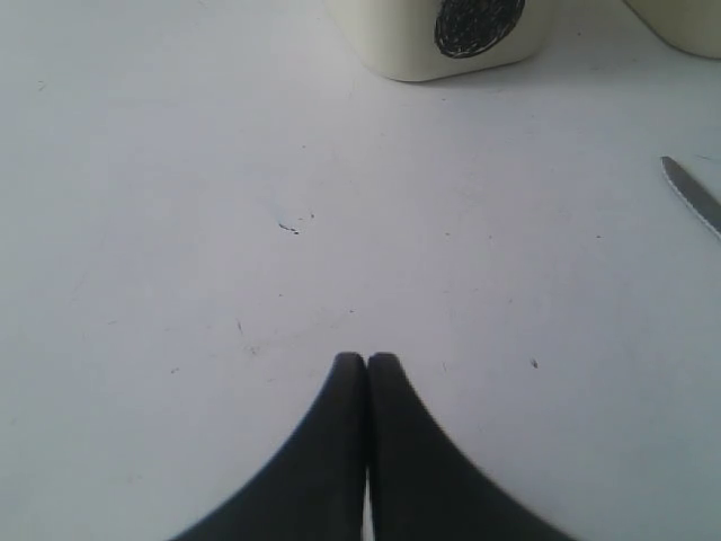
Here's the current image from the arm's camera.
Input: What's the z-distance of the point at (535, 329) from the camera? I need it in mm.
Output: 289 mm
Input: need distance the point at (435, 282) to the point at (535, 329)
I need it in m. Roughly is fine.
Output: 0.06 m
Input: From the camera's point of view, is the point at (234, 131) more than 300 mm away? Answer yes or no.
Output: Yes
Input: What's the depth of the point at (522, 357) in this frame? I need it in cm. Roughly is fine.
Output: 28 cm
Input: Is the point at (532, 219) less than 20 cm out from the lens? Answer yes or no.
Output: No
